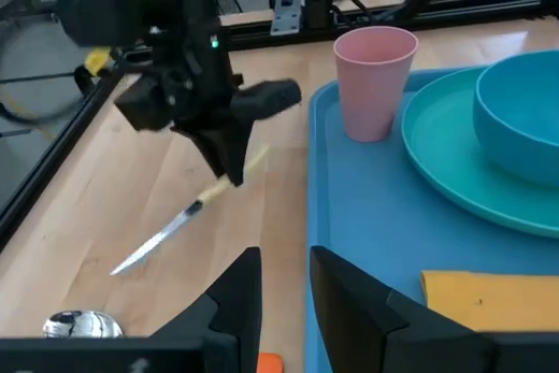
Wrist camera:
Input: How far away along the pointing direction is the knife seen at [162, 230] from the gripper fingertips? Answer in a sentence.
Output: For the fingertips to be even with the knife seen at [162, 230], the arm must advance 261 mm.
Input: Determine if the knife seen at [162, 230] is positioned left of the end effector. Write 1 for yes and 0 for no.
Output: 1
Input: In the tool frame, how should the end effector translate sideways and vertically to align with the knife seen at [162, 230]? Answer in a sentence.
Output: Aligning the claw with the knife seen at [162, 230] in the tool frame takes 110 mm to the left and 114 mm down.
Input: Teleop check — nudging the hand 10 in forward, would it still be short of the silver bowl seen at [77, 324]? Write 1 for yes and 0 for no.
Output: 0
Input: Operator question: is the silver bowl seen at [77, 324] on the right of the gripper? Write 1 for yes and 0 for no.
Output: 0
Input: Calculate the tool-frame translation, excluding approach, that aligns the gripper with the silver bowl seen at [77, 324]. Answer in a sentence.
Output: To line the gripper up with the silver bowl seen at [77, 324] in its own frame, it should move 162 mm to the left and 152 mm down.
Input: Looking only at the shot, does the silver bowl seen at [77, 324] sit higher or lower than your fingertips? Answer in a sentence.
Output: In the shot, the silver bowl seen at [77, 324] appears lower than the fingertips.
